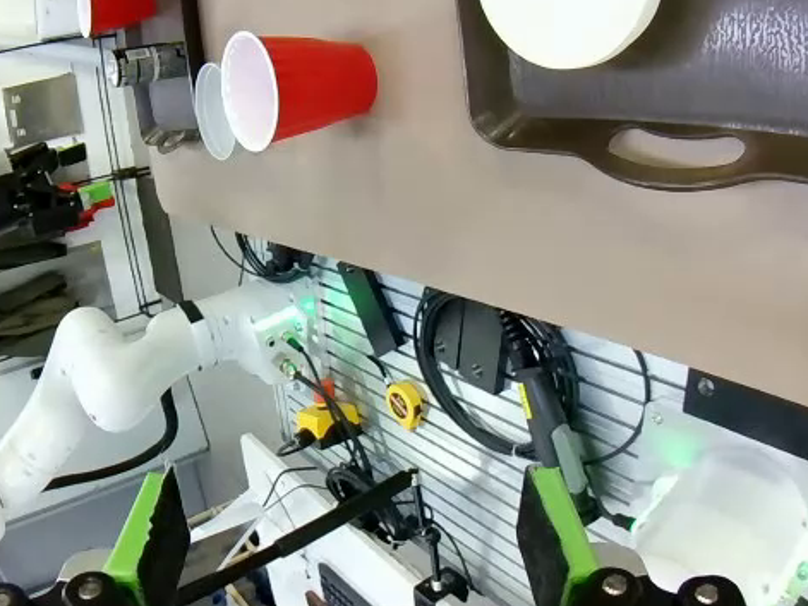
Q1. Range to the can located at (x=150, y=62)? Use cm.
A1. 86.1 centimeters

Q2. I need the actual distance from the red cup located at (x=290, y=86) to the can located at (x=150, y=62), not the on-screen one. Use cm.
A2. 53.4 centimeters

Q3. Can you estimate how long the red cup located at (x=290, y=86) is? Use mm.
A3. 127 millimeters

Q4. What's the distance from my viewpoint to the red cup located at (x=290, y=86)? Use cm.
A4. 44.1 centimeters

